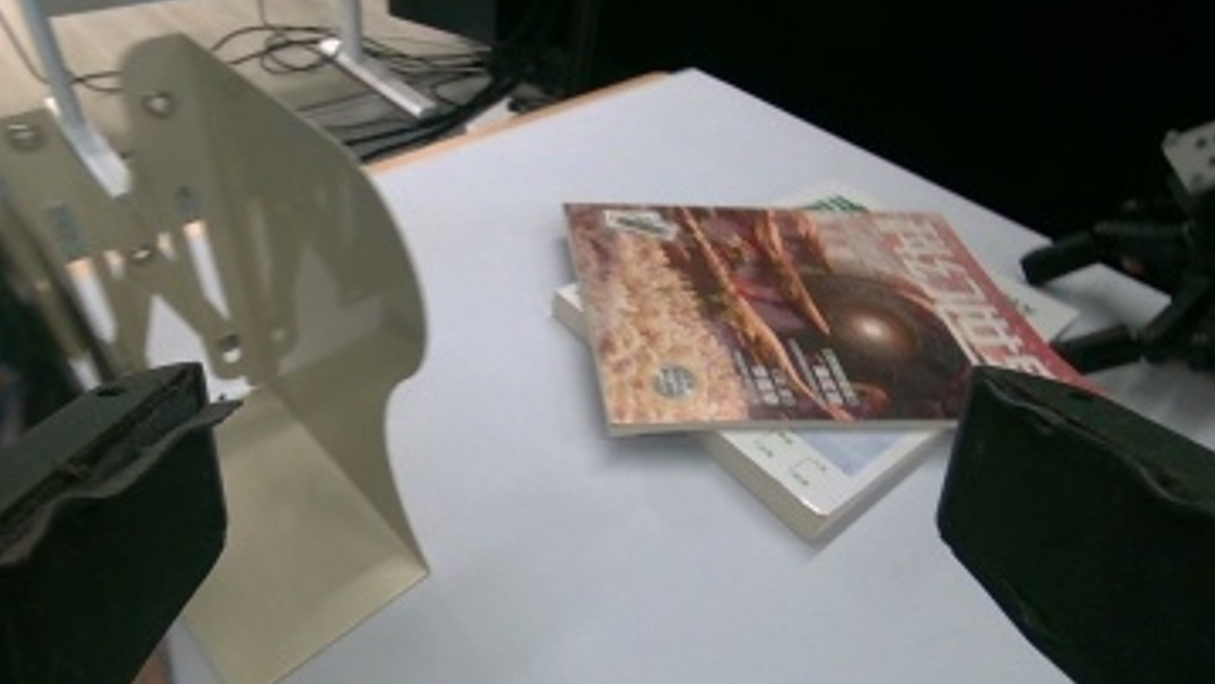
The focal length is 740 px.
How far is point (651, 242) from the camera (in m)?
0.442
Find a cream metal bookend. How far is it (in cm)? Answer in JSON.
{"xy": [248, 255], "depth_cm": 29.5}
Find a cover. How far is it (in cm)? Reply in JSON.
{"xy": [780, 316], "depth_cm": 40.4}
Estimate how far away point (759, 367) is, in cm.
37.4
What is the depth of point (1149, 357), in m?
0.394
